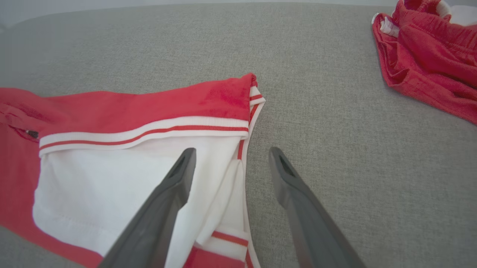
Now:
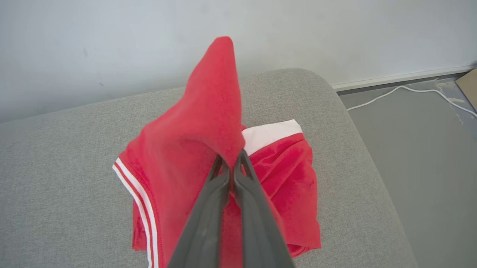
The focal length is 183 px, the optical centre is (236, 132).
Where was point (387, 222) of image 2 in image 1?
out of view
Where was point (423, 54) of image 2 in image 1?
out of view
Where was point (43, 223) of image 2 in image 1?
[195, 38]
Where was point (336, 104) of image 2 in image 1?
out of view
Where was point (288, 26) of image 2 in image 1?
out of view
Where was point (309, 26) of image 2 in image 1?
out of view
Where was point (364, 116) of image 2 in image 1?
out of view
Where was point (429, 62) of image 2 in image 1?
out of view
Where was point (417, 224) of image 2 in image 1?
out of view
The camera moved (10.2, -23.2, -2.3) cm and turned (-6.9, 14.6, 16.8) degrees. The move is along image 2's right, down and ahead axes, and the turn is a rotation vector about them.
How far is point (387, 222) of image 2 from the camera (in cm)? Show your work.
Same point in image 1: out of view, so can't triangulate
Estimated depth: about 23.7 cm
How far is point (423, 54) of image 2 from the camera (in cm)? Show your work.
Same point in image 1: out of view, so can't triangulate
Estimated depth: about 46.7 cm
